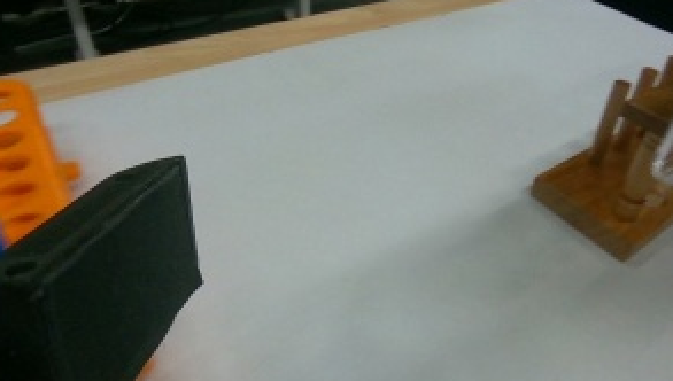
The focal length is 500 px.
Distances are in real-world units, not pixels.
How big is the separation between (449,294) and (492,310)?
22mm

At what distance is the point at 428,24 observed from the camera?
0.495 metres

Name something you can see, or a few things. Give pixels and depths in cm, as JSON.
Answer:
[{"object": "wooden rack", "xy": [586, 196], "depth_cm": 28.0}]

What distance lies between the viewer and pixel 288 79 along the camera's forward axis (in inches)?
15.76

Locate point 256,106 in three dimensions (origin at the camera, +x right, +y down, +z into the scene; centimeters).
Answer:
(-5.8, -6.2, 37.0)

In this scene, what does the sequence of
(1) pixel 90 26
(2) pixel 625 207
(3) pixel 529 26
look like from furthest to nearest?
(1) pixel 90 26 → (3) pixel 529 26 → (2) pixel 625 207

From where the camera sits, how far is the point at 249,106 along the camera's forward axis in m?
0.370

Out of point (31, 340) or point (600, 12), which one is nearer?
point (31, 340)

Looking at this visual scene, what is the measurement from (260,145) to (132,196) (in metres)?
0.261

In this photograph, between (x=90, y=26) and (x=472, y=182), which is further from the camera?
(x=90, y=26)

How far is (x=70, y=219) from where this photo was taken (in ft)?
0.232

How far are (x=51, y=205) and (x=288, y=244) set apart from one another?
0.354 ft

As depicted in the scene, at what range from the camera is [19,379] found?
0.063 m

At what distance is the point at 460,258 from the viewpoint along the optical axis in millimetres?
263

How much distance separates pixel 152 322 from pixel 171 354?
158 millimetres

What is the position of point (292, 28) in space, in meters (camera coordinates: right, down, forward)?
(-0.045, -0.169, 0.518)

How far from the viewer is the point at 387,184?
30.7cm

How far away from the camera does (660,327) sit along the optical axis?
0.758 ft
